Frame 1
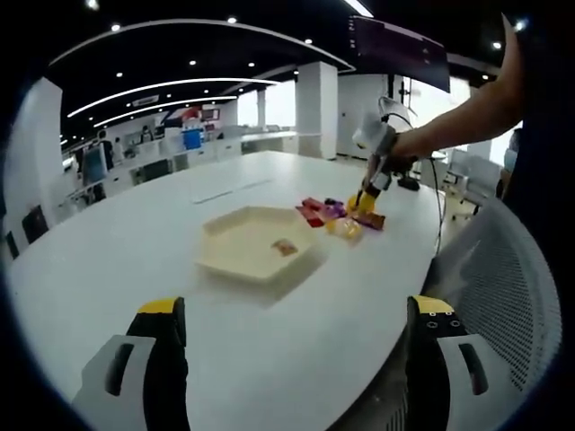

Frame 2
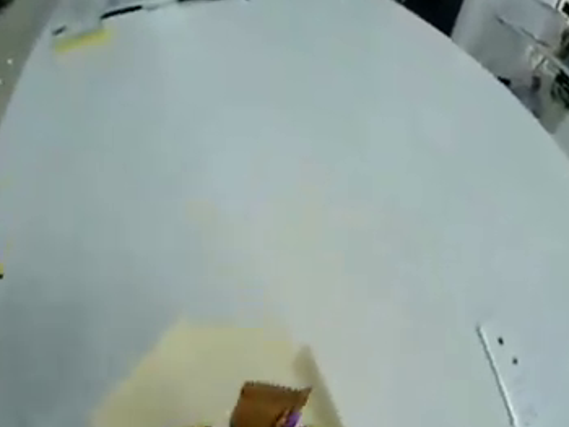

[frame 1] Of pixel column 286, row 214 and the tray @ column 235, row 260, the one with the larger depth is pixel column 286, row 214.
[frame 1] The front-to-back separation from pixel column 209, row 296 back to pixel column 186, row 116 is 465.7 centimeters.
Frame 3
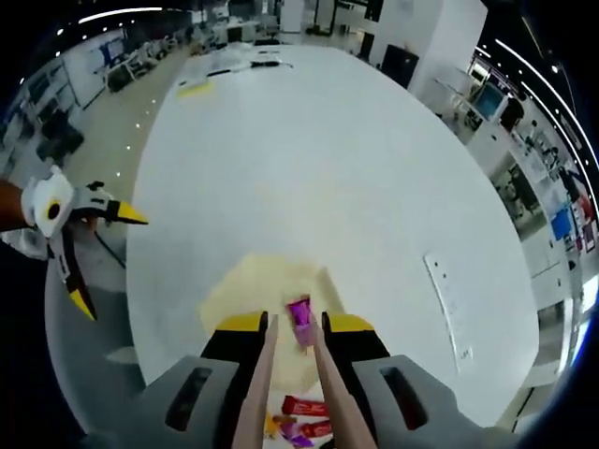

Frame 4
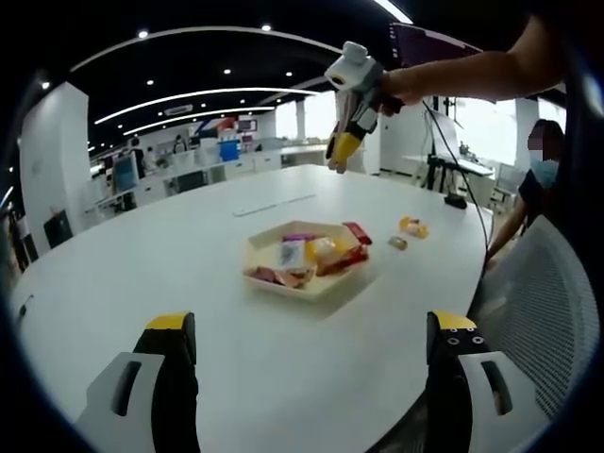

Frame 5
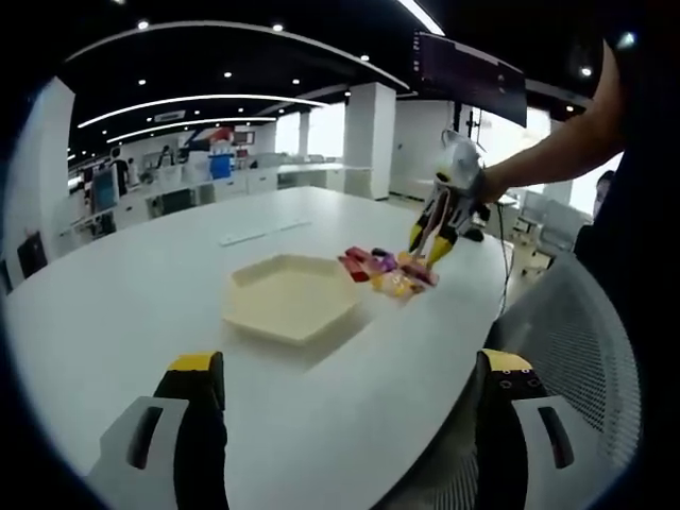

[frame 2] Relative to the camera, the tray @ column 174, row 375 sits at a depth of 26.2 centimeters.
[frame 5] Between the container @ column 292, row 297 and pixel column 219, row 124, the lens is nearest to the container @ column 292, row 297.
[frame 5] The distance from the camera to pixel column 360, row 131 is 410.7 centimeters.
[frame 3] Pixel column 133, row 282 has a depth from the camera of 27.1 centimeters.
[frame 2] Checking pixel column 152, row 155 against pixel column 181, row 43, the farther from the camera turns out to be pixel column 181, row 43.
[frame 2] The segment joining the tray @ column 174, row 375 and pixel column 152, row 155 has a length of 29.2 centimeters.
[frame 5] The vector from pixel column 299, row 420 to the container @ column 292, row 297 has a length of 20.1 centimeters.
